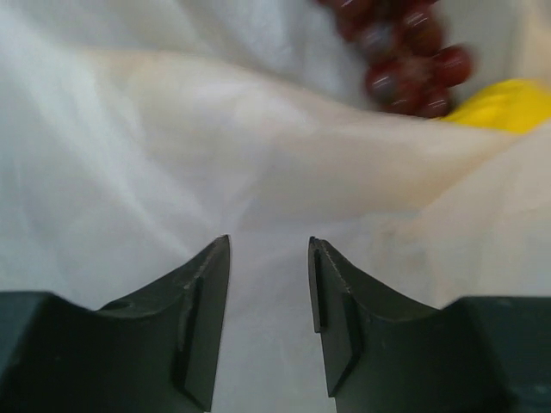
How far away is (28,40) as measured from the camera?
187mm

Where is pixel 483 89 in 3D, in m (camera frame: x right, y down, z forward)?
(0.110, -0.062, 0.177)

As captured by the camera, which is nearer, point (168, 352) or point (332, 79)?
point (168, 352)

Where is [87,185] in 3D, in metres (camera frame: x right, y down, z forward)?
(-0.120, -0.013, 0.212)

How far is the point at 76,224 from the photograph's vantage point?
8.65 inches

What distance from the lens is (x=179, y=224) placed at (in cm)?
21.4

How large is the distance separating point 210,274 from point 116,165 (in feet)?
0.448

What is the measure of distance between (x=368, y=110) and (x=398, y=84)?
27mm

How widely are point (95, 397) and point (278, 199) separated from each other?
0.162 meters

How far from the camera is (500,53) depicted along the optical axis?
0.177 m

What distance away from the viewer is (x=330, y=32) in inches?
7.02

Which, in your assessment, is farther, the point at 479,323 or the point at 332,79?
the point at 332,79

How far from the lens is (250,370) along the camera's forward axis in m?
0.248

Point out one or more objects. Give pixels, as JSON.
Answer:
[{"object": "smooth yellow fruit", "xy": [499, 106]}]

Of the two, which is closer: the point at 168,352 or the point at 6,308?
the point at 6,308

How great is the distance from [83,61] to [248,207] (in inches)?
4.92

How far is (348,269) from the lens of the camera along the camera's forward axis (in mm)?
100

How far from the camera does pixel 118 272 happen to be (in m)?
0.226
